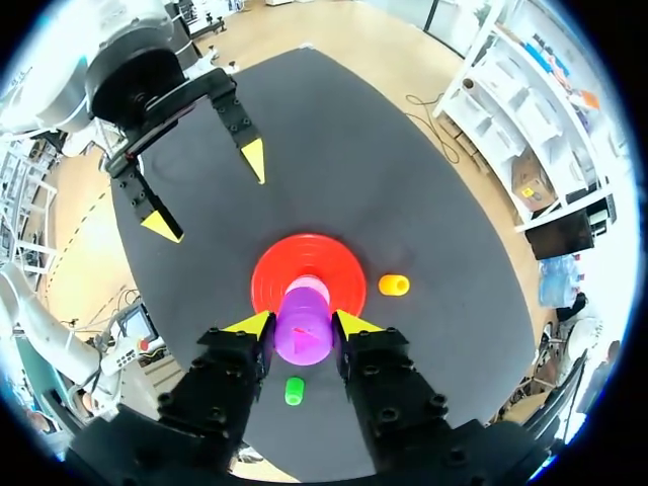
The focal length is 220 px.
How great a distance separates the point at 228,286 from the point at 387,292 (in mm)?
247

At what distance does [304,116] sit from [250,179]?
16.7 cm

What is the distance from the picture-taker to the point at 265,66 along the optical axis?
0.413 meters

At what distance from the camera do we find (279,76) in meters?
0.403

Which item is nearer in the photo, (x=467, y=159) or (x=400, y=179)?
(x=400, y=179)

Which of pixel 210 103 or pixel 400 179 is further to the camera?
pixel 210 103

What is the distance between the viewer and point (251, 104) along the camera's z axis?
0.387m

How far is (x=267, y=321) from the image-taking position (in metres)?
0.093

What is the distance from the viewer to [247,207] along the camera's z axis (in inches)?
13.59

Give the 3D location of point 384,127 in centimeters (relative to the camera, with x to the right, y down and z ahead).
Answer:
(14.6, -21.9, 37.1)

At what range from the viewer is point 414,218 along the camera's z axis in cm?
33.8

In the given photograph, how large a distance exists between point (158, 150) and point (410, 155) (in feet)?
1.794

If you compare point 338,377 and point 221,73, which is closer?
point 221,73

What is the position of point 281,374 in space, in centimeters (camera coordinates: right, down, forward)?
(-4.7, 22.2, 29.1)

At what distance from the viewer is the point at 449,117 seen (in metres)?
1.098

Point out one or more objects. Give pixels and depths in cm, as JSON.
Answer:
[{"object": "purple cylinder", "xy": [302, 326], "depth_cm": 9.3}, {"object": "green cylinder", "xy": [295, 391], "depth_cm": 24.9}, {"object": "orange cylinder", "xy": [394, 287], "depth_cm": 27.1}]

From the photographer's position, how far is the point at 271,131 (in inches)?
14.66

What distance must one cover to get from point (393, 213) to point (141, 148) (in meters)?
0.355
